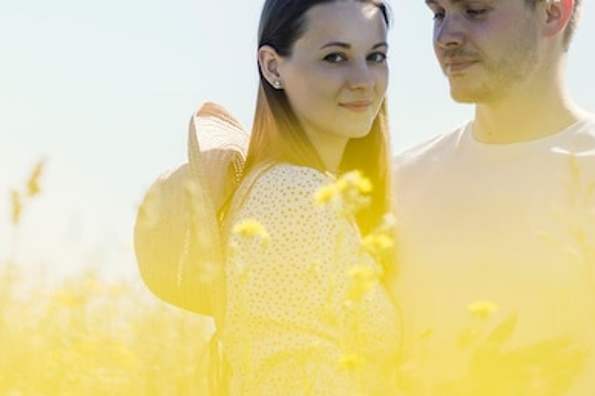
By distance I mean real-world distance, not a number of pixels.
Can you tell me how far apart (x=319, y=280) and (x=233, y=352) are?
0.37 m

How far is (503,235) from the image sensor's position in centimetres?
363

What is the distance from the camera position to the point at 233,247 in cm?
280

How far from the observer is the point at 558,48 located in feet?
12.8

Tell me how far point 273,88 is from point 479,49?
69 centimetres

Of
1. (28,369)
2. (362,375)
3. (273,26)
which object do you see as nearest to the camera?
(362,375)

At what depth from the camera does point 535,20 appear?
381cm

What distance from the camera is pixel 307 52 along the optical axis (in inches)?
138

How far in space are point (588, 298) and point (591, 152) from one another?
1.50ft

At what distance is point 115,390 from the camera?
13.8 ft

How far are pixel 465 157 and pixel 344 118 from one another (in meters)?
0.58

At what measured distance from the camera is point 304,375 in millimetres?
3018

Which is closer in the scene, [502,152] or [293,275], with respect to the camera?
[293,275]

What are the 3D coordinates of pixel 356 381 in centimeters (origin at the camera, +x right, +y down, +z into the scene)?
(15, 46, 296)

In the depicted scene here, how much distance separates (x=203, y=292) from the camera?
3.45m

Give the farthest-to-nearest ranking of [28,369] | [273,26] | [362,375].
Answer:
1. [28,369]
2. [273,26]
3. [362,375]

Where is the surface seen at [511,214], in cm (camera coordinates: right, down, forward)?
(68, 5, 365)

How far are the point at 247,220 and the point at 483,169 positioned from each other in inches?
43.7

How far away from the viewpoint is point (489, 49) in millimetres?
3733

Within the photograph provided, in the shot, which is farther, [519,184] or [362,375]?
[519,184]

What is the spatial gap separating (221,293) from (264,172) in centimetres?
37

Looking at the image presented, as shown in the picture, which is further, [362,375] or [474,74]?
[474,74]

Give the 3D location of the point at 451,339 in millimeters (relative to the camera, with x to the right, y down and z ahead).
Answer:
(473, 435, 3561)
